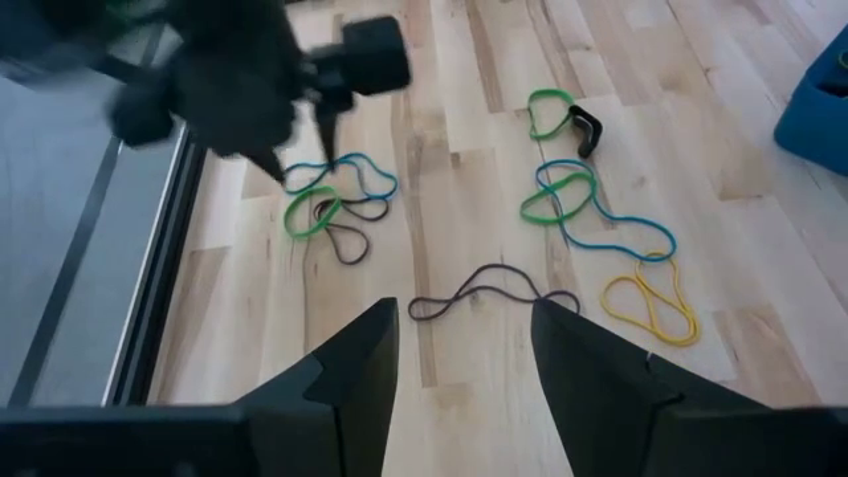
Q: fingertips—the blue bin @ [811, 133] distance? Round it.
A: The blue bin is 15 inches away.
